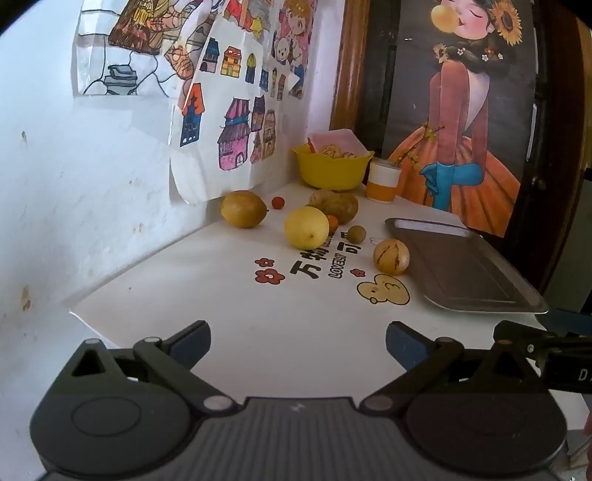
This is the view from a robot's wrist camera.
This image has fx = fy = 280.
(1) I'm about to grab the round yellow fruit at <307, 224>. How wide is it (inches)? A rough figure will do.
Solution: 2 inches
(2) Which is further off, the bigger brownish fruit at <344, 206> or the round yellow fruit at <307, 224>?
Solution: the bigger brownish fruit
(3) Please check if the large yellow-brown oval fruit at <243, 209>'s width goes beyond 1 inch. (Y/N)
Solution: Y
